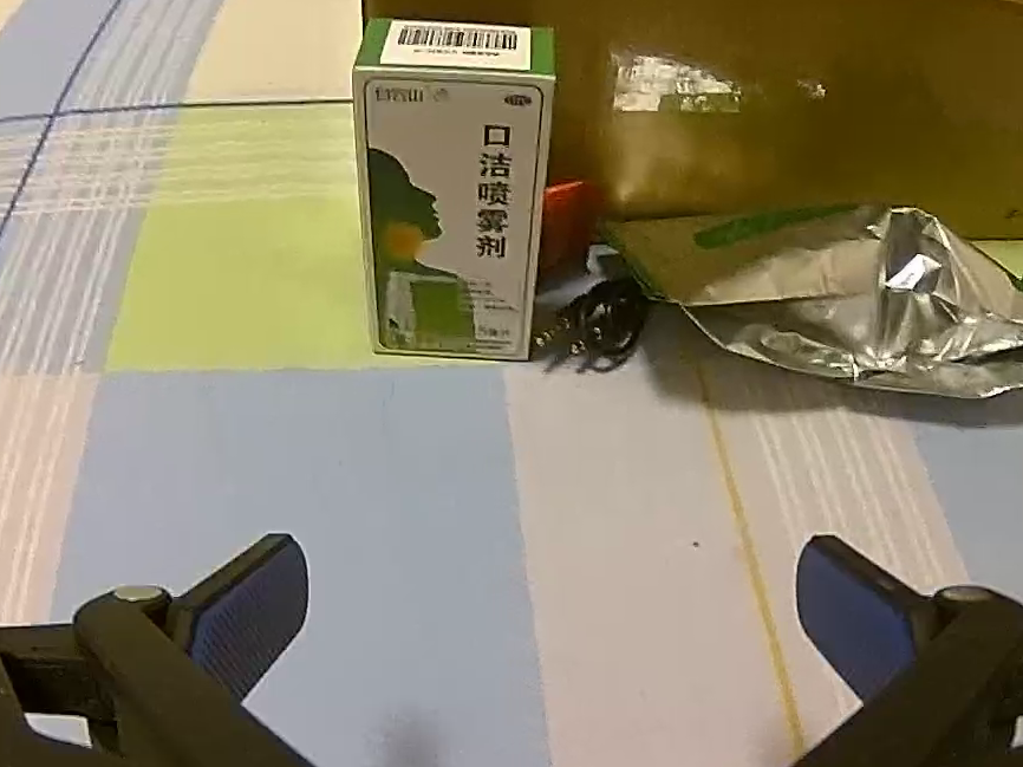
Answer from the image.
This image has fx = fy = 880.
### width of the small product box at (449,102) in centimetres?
approximately 5.4 cm

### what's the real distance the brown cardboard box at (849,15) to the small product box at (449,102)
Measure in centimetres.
approximately 14.6 cm

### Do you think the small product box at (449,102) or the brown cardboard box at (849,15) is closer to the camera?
the small product box

